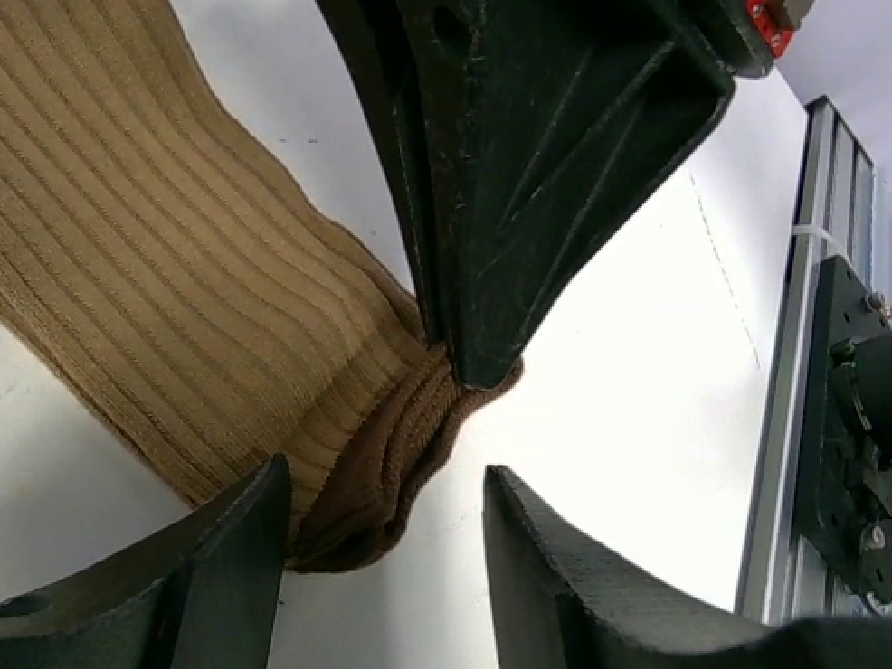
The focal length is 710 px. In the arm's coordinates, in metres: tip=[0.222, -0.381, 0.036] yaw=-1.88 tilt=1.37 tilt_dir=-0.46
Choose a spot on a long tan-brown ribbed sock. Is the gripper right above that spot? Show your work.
Long tan-brown ribbed sock: at (29, 118)
Where the gripper would land: (352, 490)
Offset right in the image ≈ -0.080 m
Offset up in the image ≈ 0.068 m
Image right, in the arm's axes = (cos(yaw), sin(yaw)) = (cos(-1.88), sin(-1.88)) = (-0.304, -0.953)
Image up, in the arm's axes = (-sin(yaw), cos(yaw)) = (0.953, -0.304)
Move = offset right × image right + offset up × image up = -0.080 × (-0.304, -0.953) + 0.068 × (0.953, -0.304) = (0.089, 0.056) m
Goal = tip + move = (0.222, -0.381) + (0.089, 0.056) = (0.311, -0.325) m
Length of the move = √(0.089² + 0.056²) = 0.105 m
Lined up (within 0.02 m)? 0.105 ≥ 0.02, so no
